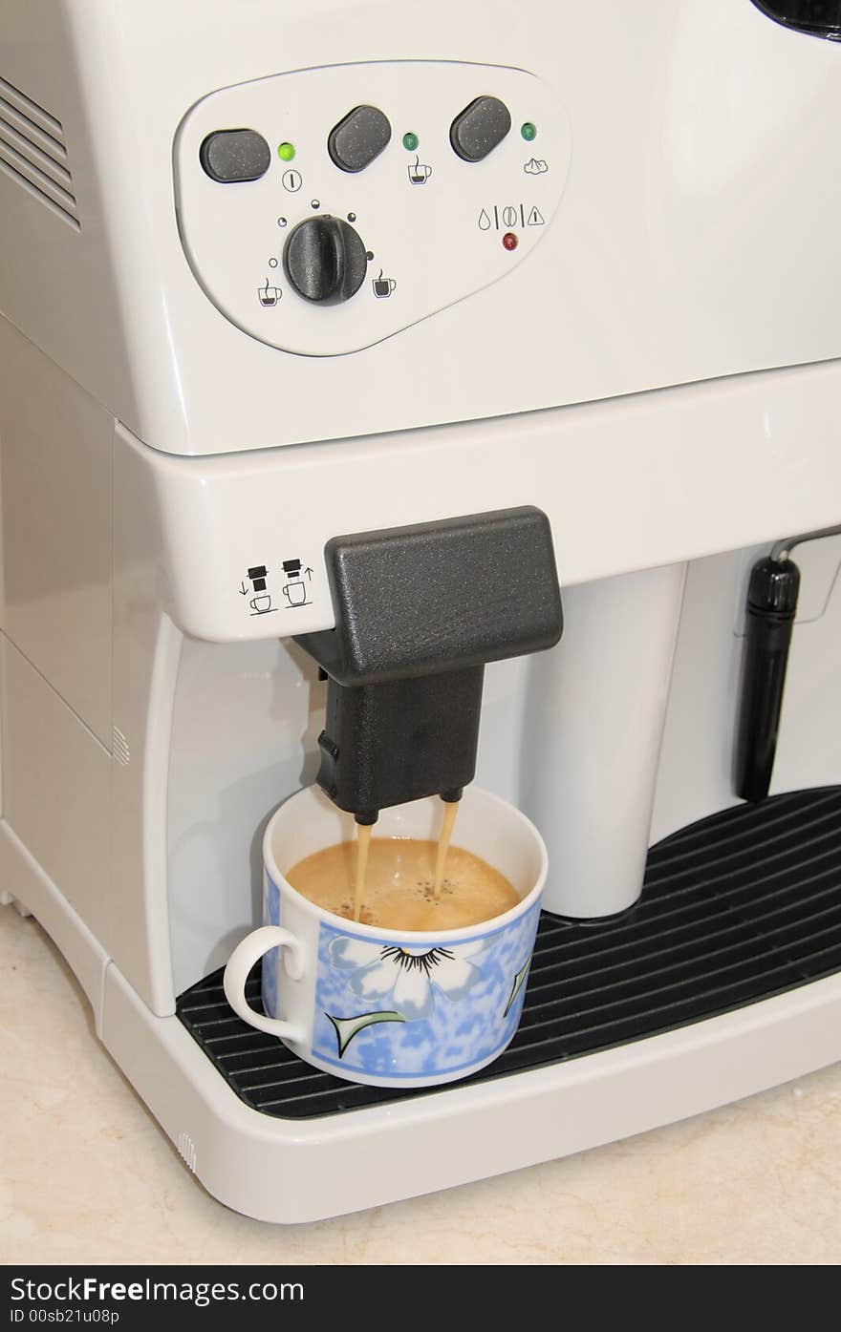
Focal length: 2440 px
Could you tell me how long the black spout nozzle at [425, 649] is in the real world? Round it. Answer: about 0.09 m
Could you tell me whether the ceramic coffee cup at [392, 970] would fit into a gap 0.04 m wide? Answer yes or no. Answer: no
